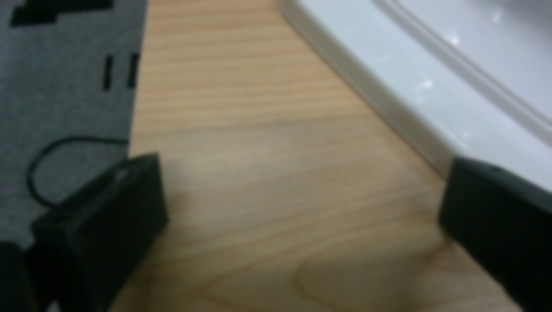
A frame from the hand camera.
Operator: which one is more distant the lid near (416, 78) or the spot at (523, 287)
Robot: The lid near (416, 78)
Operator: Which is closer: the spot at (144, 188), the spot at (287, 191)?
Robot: The spot at (144, 188)
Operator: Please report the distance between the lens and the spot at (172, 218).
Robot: 3.9 in
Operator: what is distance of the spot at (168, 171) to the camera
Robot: 4.2 in
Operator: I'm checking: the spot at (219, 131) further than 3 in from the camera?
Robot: Yes
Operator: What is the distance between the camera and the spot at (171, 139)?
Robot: 4.4 in
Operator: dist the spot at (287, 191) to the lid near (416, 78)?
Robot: 2.7 in
